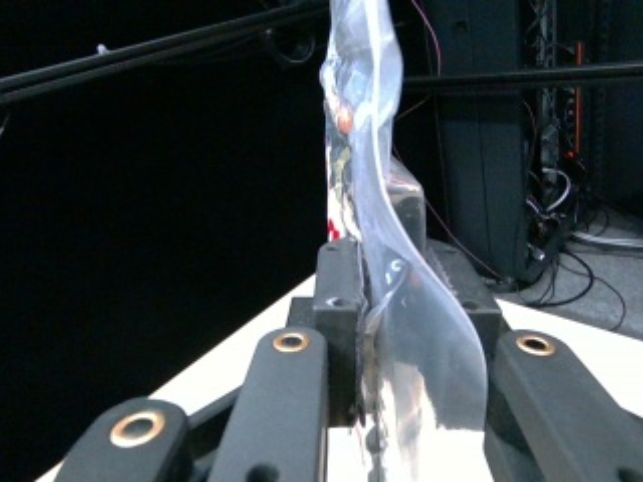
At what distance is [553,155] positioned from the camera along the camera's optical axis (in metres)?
1.58

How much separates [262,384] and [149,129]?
1.02 metres

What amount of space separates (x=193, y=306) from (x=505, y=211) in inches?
38.54

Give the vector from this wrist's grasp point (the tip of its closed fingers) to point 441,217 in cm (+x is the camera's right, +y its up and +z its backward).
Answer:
(41.3, 9.1, -142.3)

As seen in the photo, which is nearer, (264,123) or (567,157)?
(264,123)

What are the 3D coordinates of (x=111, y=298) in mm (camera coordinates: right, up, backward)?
(-462, -127, -981)

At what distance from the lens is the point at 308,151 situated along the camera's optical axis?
50.28 inches

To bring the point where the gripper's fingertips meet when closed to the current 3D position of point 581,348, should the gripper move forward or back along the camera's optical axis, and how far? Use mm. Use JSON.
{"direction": "forward", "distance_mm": 301}

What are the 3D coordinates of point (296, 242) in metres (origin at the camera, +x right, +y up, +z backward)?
(-0.072, -0.003, -1.298)

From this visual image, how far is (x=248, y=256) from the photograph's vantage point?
119.6 cm

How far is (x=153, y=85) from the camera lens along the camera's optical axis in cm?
96.3

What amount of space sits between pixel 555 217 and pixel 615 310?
379mm

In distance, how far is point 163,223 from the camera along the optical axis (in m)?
1.03

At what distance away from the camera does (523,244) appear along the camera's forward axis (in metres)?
1.40

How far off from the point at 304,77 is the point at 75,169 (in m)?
0.64

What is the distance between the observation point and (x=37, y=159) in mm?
858

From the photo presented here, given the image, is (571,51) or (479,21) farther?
(571,51)

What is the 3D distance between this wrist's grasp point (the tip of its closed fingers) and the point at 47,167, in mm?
948

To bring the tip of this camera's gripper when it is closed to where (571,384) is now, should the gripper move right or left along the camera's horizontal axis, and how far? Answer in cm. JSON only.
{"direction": "right", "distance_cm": 2.3}

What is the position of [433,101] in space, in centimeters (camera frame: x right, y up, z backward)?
(34.3, 42.8, -131.9)

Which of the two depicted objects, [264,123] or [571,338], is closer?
[571,338]

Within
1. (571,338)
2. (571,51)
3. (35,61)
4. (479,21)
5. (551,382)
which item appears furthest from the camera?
(571,51)

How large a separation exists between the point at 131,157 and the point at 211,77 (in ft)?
0.89

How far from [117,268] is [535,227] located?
51.70 inches

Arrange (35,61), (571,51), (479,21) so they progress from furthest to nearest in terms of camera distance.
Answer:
(571,51)
(479,21)
(35,61)

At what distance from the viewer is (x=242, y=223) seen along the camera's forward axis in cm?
116.7

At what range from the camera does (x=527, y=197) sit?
1.43 meters
